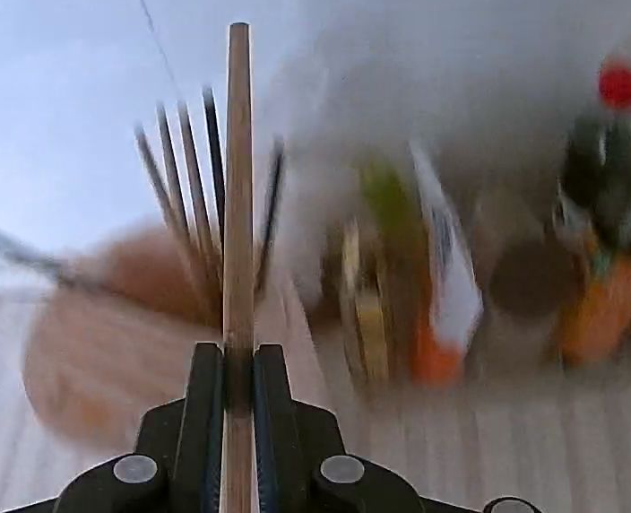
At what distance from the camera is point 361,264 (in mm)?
361

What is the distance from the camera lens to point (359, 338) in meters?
0.37

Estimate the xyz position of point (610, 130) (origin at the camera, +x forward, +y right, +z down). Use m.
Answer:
(0.338, 0.208, -0.082)

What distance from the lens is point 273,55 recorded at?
0.35m

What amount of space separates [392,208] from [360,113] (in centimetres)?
7.9

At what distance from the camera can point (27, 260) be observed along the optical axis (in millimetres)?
510

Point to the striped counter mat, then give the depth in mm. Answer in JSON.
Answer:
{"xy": [510, 462], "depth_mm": 375}

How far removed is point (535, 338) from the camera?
361mm

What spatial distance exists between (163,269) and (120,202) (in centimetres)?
20.2

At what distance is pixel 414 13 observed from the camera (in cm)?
33.1

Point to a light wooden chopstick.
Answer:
(238,184)

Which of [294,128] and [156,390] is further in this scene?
[294,128]

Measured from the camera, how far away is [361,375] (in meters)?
0.42

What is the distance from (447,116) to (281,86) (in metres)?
0.12

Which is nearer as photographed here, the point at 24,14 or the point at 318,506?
the point at 318,506

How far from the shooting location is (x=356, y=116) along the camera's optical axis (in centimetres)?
39.2

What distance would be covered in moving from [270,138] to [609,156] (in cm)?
24.6

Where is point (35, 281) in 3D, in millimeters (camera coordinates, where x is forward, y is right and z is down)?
(522, -289, 29)

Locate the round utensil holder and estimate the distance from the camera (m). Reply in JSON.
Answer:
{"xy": [116, 345], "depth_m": 0.251}

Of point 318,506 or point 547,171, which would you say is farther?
point 547,171
